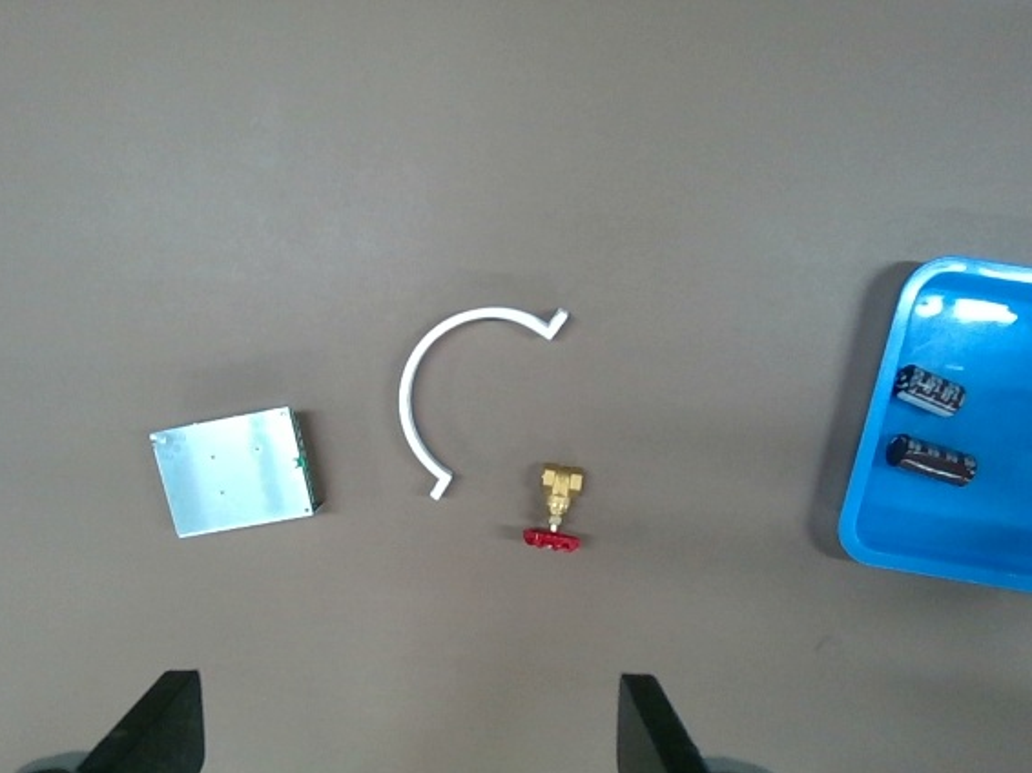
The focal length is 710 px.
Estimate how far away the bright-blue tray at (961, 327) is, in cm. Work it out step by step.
Actual size: about 26.4 cm
Edge pixels: (935, 261), (935, 575)
Size in the image = 575 - 261 = 314 px
Distance = focal length * actual size / size in the image = 710 * 26.4 / 314 = 59.7 cm
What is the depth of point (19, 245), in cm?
63.4
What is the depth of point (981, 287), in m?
0.574
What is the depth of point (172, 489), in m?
0.630
